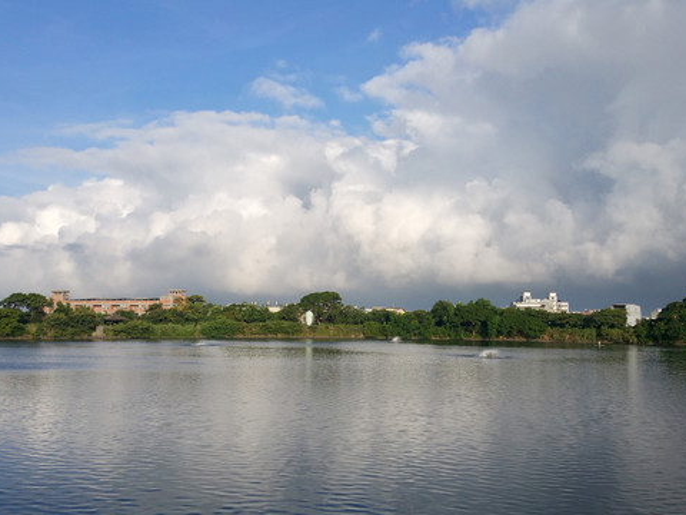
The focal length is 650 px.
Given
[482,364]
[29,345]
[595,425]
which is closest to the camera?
[595,425]

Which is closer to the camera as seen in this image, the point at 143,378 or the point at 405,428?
the point at 405,428

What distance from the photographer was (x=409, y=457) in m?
17.2

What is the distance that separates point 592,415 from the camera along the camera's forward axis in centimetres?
2458

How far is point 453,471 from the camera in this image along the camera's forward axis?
1577 centimetres

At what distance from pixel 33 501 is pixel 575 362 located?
47.9 meters

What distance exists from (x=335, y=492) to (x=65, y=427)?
11.2 meters

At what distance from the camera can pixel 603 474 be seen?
15813mm

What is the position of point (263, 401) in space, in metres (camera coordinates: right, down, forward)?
(-3.30, 5.98, 27.15)

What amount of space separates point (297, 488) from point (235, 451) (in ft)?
12.7

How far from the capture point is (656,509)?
1320 cm

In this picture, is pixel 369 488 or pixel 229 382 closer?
pixel 369 488

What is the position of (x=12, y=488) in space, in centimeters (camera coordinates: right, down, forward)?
(-705, 493, 1388)

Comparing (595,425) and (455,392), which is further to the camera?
(455,392)

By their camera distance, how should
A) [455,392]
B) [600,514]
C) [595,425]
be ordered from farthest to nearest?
[455,392]
[595,425]
[600,514]

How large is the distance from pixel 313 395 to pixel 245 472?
1425cm

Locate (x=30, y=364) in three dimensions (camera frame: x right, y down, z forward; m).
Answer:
(-22.42, 7.66, 46.76)

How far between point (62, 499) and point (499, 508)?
8782mm

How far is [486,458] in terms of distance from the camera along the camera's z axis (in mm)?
17210

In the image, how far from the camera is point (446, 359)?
5665 centimetres

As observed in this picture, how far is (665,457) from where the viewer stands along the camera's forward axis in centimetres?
1777

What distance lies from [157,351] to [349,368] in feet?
96.5

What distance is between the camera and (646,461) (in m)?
17.3
